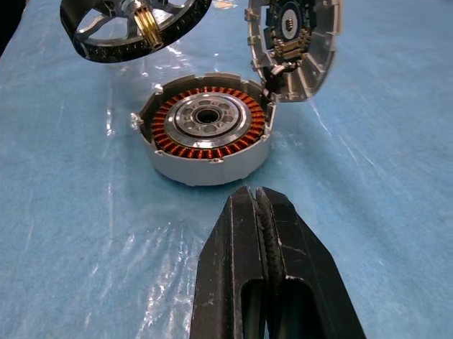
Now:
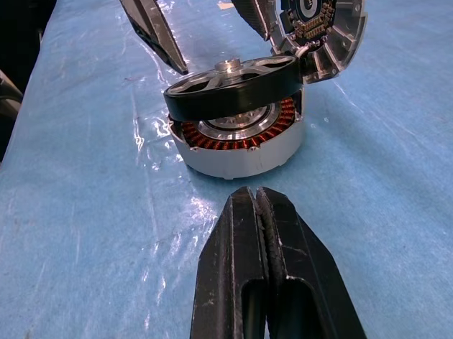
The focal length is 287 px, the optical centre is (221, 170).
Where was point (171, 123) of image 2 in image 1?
[141, 122]
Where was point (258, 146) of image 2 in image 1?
[222, 158]
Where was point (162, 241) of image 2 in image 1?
[115, 239]
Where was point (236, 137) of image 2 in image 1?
[203, 145]
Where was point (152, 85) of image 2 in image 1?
[132, 77]
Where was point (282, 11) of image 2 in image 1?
[266, 26]
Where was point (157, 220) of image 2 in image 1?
[114, 218]
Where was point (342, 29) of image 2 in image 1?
[314, 58]
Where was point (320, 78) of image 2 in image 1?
[290, 99]
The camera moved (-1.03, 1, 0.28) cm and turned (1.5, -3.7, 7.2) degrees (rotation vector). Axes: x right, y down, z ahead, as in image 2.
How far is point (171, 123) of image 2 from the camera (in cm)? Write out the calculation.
Match in image 1: (141, 122)
Lens distortion: small
Corrected for the turn = (141, 122) rotated by (-1.5, 3.7, -7.2) degrees = (156, 139)
Disparity in y = 139 - 123 = 16 px
Pixels from centre = 139 - 170 = -31 px
Depth = (focal length * move down - pixels from centre * move ahead) / disparity = (287 * 1 - (-31) * 0.28) / 16 = (287 - (-8.68)) / 16 = 295.68 / 16 = 18.5 cm
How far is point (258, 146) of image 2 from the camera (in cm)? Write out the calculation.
Match in image 1: (222, 158)
Lens distortion: small
Corrected for the turn = (222, 158) rotated by (-1.5, 3.7, -7.2) degrees = (239, 164)
Disparity in x = 239 - 258 = -19 px
Pixels from centre = 239 - 221 = 18 px
Depth = (focal length * move right - pixels from centre * move ahead) / disparity = (287 * (-1.03) - 18 * 0.28) / (-19) = (-295.61 - 5.04) / (-19) = -300.65 / (-19) = 15.8 cm
